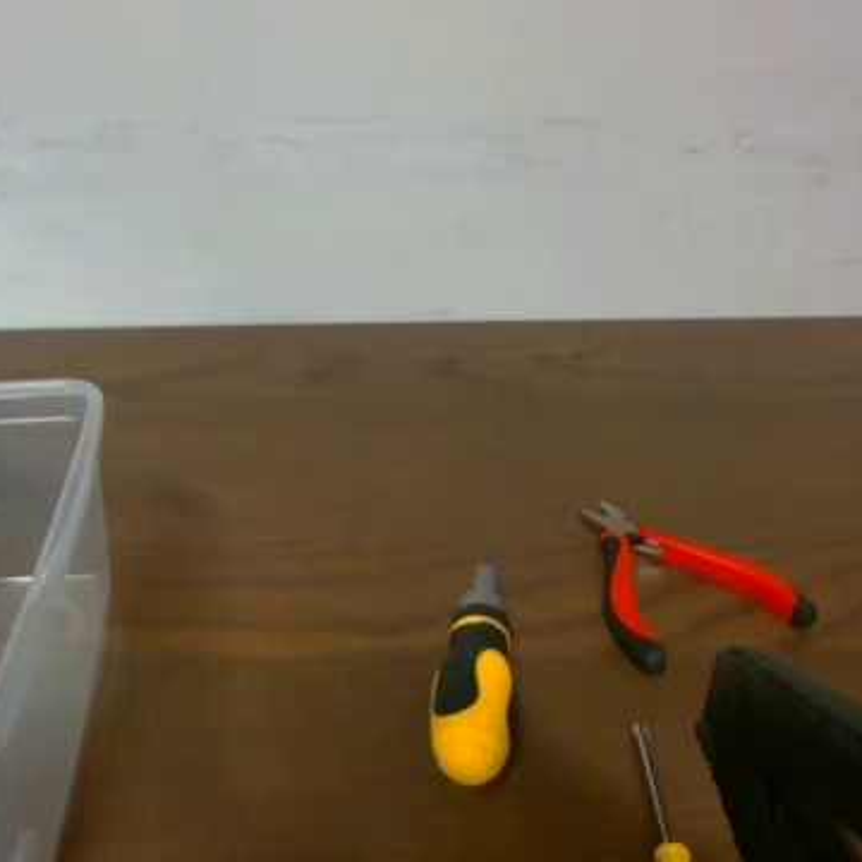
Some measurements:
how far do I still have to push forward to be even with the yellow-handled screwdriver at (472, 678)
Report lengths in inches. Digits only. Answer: 5.5
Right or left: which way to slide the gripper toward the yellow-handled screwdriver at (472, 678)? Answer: right
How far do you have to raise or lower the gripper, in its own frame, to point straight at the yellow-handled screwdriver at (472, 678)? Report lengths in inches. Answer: 4.8 down
